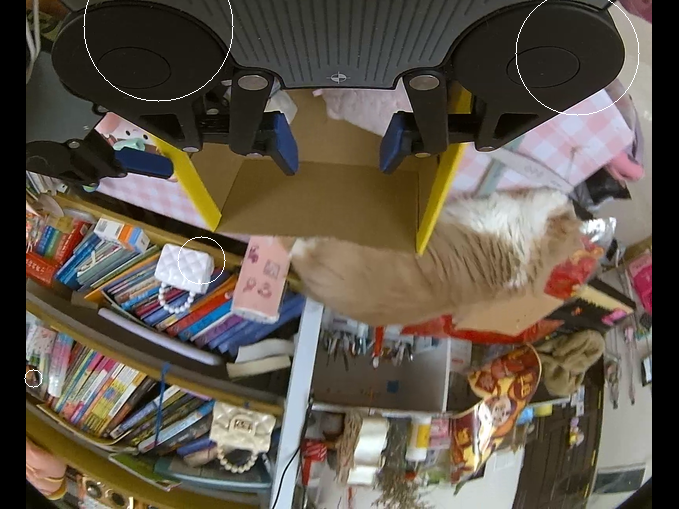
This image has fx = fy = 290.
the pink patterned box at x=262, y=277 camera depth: 47.0cm
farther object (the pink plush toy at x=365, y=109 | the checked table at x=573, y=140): the checked table
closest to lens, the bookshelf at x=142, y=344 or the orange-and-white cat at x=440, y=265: the orange-and-white cat
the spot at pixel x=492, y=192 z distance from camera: 34.5cm
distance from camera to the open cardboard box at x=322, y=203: 32.8cm
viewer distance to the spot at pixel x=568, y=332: 70.1cm
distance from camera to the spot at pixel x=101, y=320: 53.0cm
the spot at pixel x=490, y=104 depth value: 6.3cm
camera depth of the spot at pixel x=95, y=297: 50.3cm
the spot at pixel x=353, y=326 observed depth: 74.6cm
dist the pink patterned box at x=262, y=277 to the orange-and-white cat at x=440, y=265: 28.1cm
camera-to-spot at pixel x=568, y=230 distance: 32.6cm
